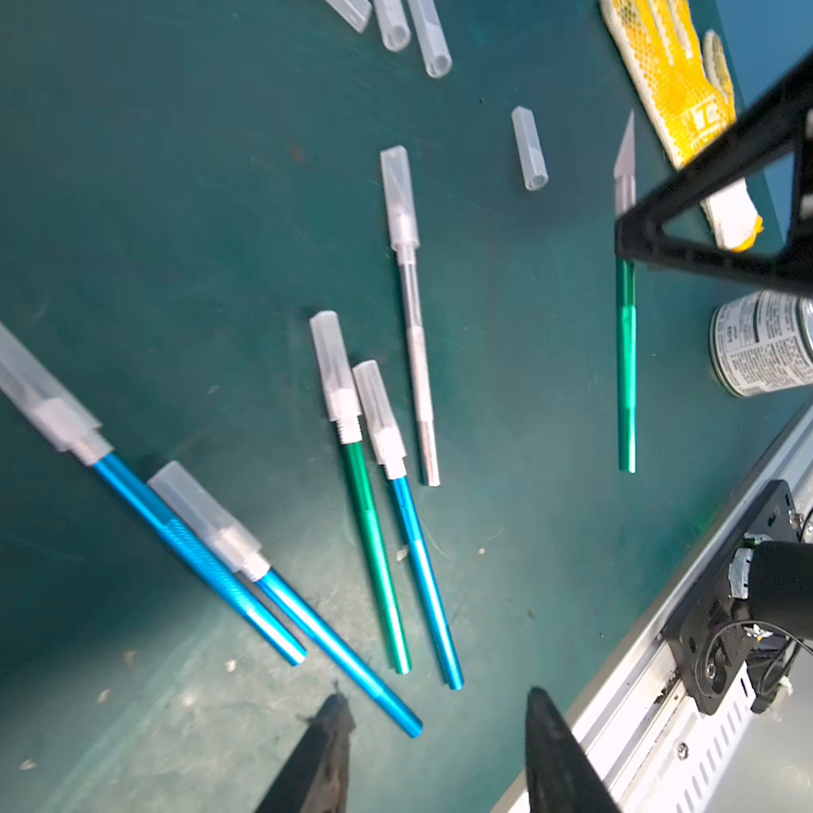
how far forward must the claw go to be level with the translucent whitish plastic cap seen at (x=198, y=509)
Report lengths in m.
0.065 m
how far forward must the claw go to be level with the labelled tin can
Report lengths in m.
0.241 m
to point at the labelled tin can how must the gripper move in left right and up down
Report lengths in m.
right: 0.234 m, up: 0.002 m
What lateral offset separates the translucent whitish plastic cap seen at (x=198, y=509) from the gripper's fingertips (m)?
left: 0.081 m
